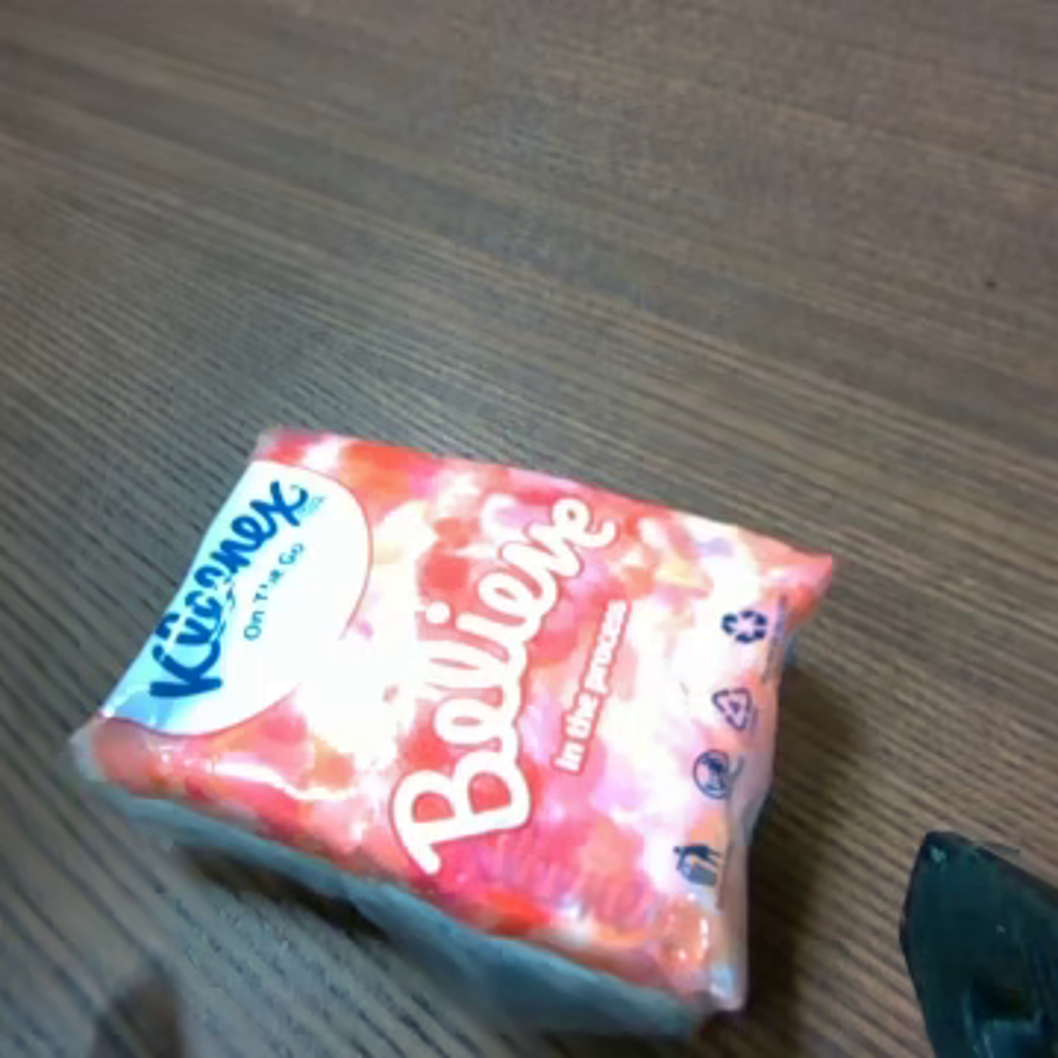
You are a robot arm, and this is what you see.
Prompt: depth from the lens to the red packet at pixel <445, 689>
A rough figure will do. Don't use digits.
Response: ten centimetres

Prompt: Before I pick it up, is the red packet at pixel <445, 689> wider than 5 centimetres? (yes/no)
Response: yes

